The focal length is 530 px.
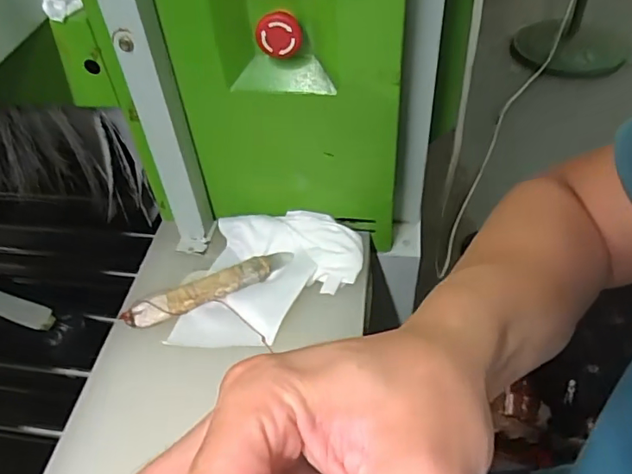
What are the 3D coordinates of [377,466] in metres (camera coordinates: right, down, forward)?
(0.018, 0.069, 0.163)

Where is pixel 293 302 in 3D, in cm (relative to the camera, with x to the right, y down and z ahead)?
(-2.2, 6.1, 50.1)

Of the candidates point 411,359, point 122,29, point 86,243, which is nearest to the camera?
point 411,359

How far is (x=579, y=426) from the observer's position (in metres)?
0.65

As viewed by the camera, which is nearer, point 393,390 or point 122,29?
point 393,390

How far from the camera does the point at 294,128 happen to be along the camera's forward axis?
0.50 metres

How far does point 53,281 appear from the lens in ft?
2.02

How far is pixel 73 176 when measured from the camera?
58.9 centimetres

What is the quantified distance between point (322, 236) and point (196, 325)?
0.500 feet

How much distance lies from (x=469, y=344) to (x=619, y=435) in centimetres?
16.4

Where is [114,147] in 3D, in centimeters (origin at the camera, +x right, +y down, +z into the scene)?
(-22.3, -9.9, 57.4)

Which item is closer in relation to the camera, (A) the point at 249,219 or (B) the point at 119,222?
(A) the point at 249,219

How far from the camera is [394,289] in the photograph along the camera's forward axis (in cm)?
61.2

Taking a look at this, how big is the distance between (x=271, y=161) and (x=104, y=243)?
268 millimetres

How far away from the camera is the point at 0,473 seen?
0.74 m

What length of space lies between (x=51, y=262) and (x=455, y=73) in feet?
1.66

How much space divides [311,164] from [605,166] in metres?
0.26

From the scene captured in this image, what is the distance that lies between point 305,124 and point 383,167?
0.09 m

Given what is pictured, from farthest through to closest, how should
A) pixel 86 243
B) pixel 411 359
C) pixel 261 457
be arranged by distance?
pixel 86 243
pixel 411 359
pixel 261 457

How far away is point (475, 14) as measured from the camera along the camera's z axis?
0.53 meters

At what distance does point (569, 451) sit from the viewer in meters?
0.65

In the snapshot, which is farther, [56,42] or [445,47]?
[445,47]

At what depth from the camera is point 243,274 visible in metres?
0.52
